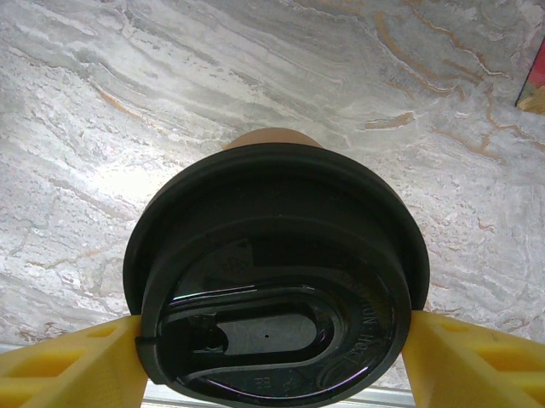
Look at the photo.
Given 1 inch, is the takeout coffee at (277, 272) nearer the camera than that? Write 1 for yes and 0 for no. 0
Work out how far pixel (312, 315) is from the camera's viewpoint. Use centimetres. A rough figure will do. 8
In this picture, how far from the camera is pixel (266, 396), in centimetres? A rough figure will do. 10
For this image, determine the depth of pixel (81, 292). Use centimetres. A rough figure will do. 21
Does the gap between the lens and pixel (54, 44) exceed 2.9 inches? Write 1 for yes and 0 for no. 1
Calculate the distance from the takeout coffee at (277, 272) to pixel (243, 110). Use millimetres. 108
